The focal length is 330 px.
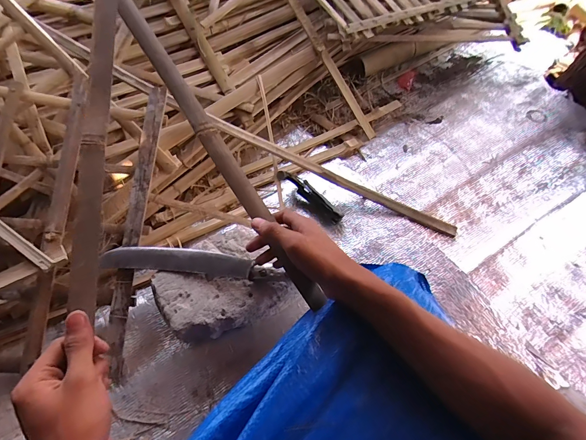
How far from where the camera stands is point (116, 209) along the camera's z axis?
0.61 metres

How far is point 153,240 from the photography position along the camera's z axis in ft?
2.15

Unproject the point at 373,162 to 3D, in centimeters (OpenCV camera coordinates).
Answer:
(18.5, -13.0, 75.1)

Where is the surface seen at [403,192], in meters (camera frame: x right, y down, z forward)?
(0.234, -0.058, 0.695)

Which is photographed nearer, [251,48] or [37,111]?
[37,111]

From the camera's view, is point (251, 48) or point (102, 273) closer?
point (102, 273)

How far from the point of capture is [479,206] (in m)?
0.68

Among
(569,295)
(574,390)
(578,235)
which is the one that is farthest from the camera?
(578,235)

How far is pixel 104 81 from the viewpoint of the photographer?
378 millimetres

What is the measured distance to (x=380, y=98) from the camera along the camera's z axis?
35.09 inches

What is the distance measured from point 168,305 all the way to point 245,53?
0.64 meters

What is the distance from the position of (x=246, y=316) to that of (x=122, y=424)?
0.25 m

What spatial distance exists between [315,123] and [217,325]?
564mm

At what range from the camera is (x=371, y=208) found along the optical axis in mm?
674

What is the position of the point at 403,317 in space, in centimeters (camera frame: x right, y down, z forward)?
(11.5, 10.2, 34.5)

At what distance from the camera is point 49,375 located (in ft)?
0.95

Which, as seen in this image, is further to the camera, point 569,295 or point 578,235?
point 578,235

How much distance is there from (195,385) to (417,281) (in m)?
0.38

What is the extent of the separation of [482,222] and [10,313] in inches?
35.07

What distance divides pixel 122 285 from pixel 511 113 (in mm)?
915

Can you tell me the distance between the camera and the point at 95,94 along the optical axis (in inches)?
14.56

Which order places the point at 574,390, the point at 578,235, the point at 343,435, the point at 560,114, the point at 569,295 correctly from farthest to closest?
the point at 560,114, the point at 578,235, the point at 569,295, the point at 574,390, the point at 343,435

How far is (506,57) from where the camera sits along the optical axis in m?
0.97
